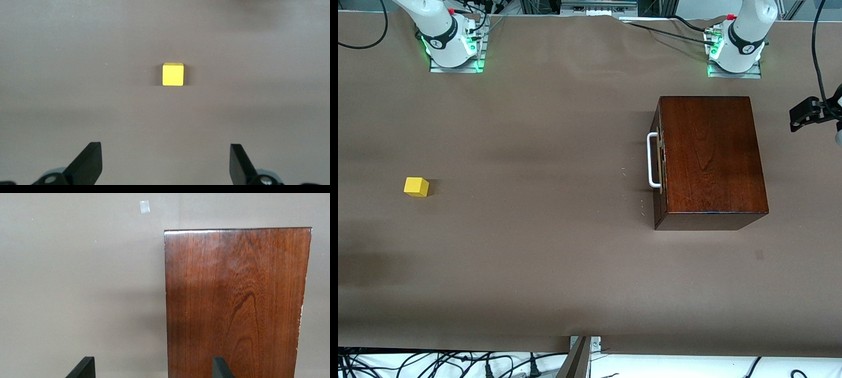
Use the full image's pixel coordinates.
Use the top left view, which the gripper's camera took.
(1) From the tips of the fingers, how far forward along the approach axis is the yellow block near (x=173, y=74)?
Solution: 36 cm
